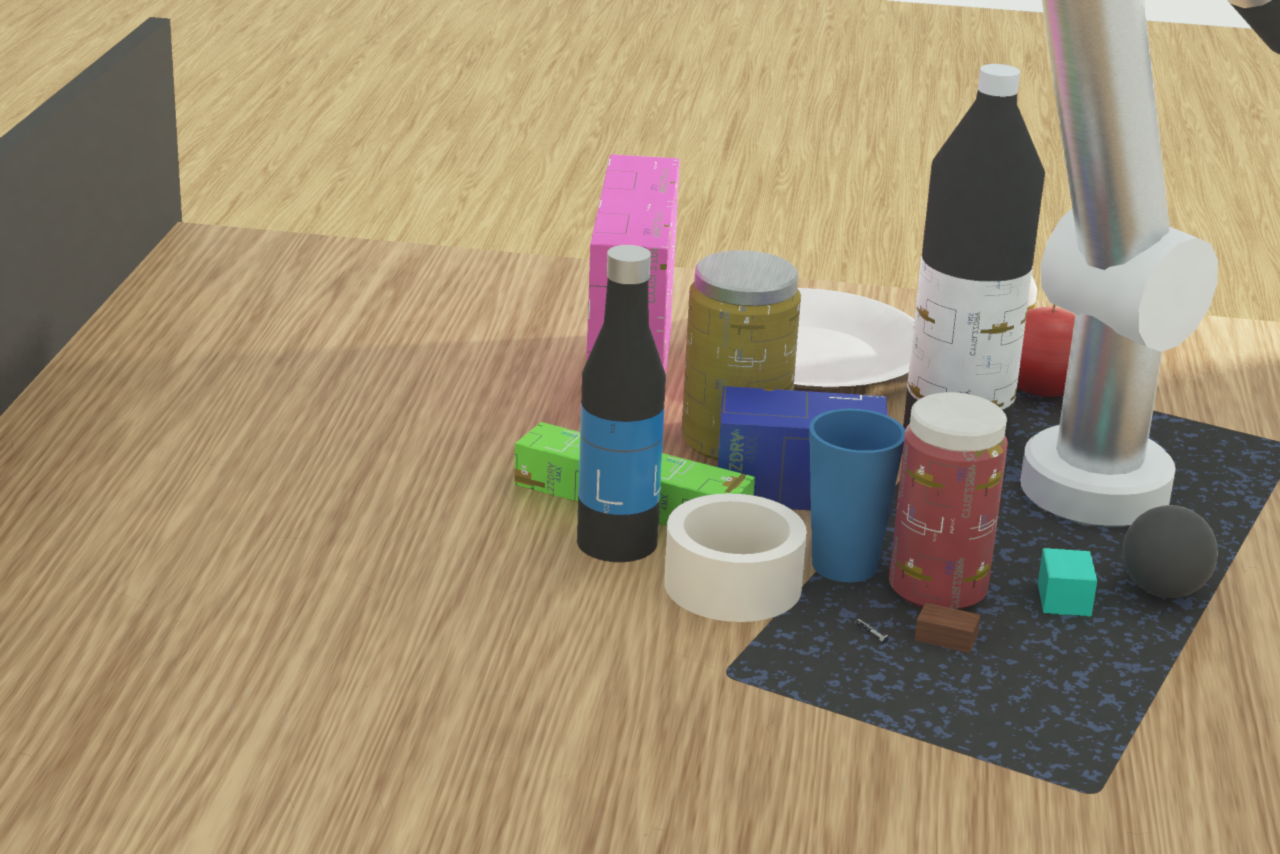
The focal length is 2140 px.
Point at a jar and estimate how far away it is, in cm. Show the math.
Location: (737, 336)
Opposite edges: (686, 352), (795, 358)
Apparent size = sqrt((795 - 686)**2 + (358 - 352)**2) = 109 px
Real size ~ 8.5 cm
Depth = focal length * real size / apparent size = 2140 * 8.5 / 109 = 166.9 cm
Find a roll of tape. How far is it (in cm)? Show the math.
Location: (734, 575)
Opposite edges: (666, 554), (803, 561)
Apparent size = sqrt((803 - 666)**2 + (561 - 554)**2) = 137 px
Real size ~ 9.6 cm
Depth = focal length * real size / apparent size = 2140 * 9.6 / 137 = 150.0 cm
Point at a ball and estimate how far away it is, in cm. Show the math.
Location: (1170, 551)
Opposite edges: (1136, 518), (1203, 584)
Apparent size = sqrt((1203 - 1136)**2 + (584 - 518)**2) = 94 px
Real size ~ 6.5 cm
Depth = focal length * real size / apparent size = 2140 * 6.5 / 94 = 148.0 cm
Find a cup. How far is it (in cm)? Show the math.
Location: (852, 490)
Opposite edges: (857, 409), (857, 581)
Apparent size = 581 - 409 = 172 px
Real size ~ 12.4 cm
Depth = focal length * real size / apparent size = 2140 * 12.4 / 172 = 154.3 cm
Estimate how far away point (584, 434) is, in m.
1.532
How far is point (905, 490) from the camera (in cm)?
149.3
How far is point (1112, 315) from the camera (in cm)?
157.0
